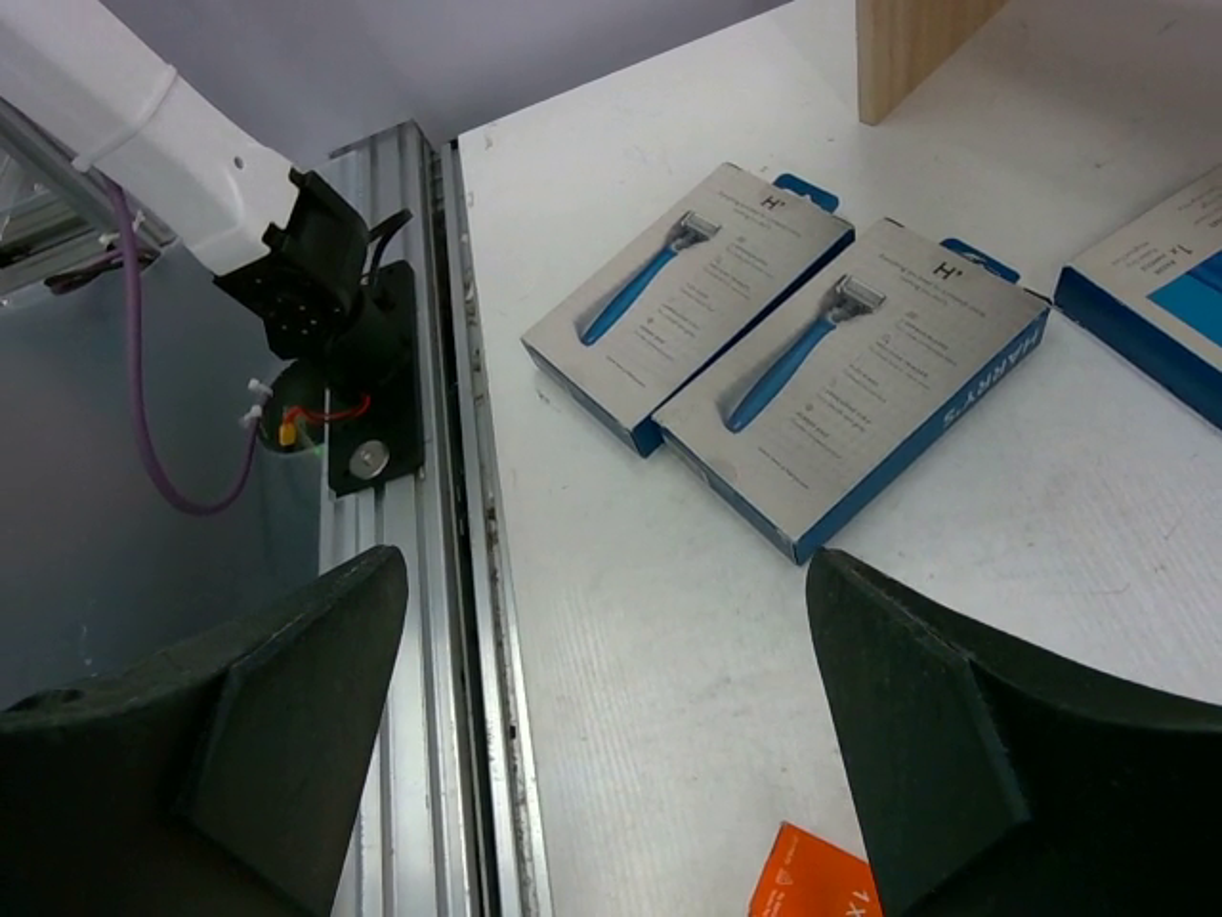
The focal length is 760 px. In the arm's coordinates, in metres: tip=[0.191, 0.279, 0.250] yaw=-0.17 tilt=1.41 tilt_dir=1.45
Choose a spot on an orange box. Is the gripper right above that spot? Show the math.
Orange box: pixel (808, 879)
Where the gripper would land: (755, 754)
Error right in the picture: about 0.021 m
Error up in the picture: about -0.054 m
Picture right, in the arm's axes = (cos(yaw), sin(yaw)) = (cos(-0.17), sin(-0.17)) = (0.986, -0.169)
Picture up, in the arm's axes = (-sin(yaw), cos(yaw)) = (0.169, 0.986)
Move = error right * picture right + error up * picture up = 0.021 * (0.986, -0.169) + (-0.054) * (0.169, 0.986) = (0.012, -0.057) m
New position = tip + move = (0.191, 0.279) + (0.012, -0.057) = (0.203, 0.222) m
Length of the move = sqrt(0.012^2 + (-0.057)^2) = 0.058 m
Lined up (within 0.02 m)? 0.058 >= 0.02, so no
